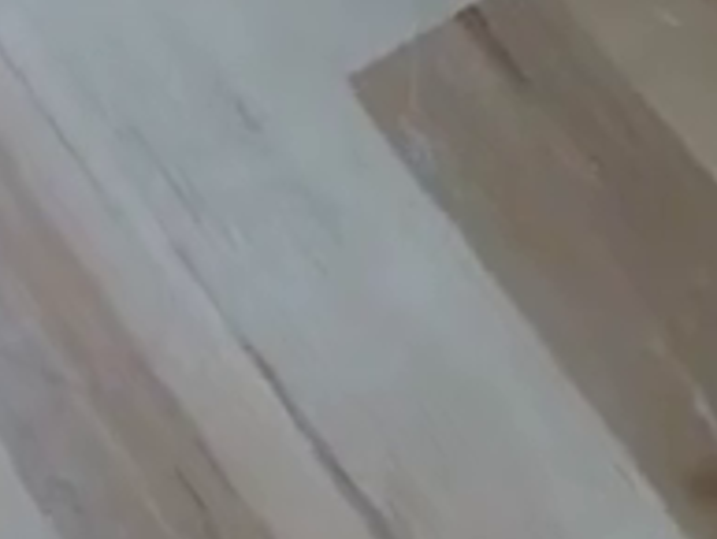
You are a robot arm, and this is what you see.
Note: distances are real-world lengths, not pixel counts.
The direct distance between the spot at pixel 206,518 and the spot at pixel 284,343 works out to 1.3 in.
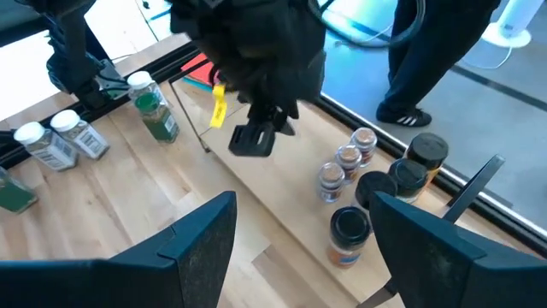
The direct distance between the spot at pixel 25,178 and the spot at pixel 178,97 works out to 14.2 in.
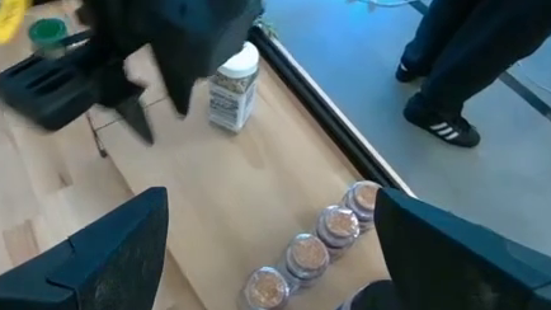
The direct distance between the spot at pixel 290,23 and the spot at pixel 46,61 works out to 70.8 in.
